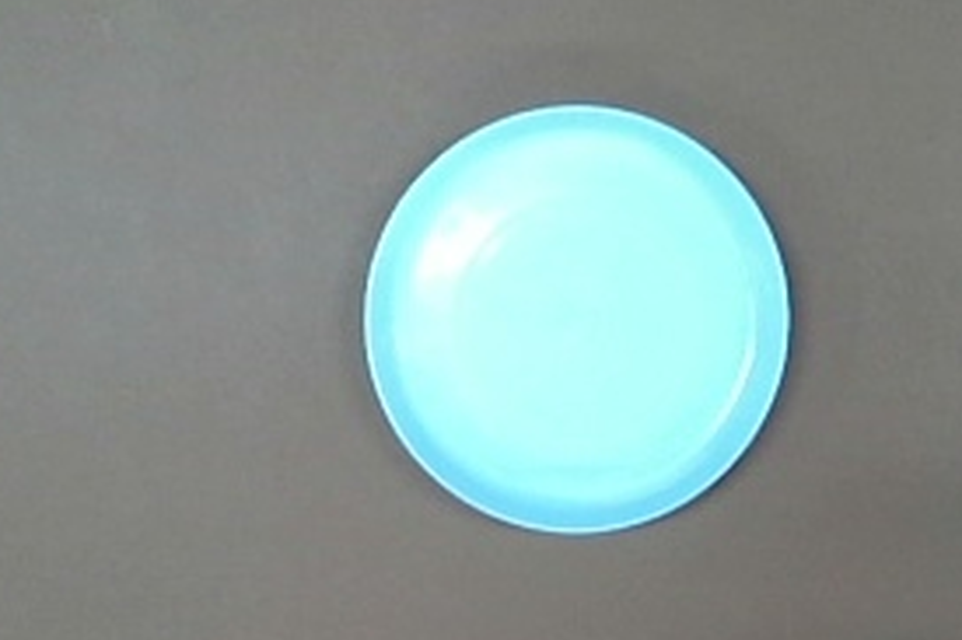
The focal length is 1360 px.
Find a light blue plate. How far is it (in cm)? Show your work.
Pixel: (575, 278)
Edge pixels: (427, 170), (726, 469)
Apparent size = √((726 − 427)² + (469 − 170)²) = 423 px
Physical size ≈ 18.6 cm
Depth = focal length × physical size / apparent size = 1360 × 18.6 / 423 = 59.8 cm
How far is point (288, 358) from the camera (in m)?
0.62
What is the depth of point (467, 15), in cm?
59.6
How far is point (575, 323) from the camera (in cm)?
60.5
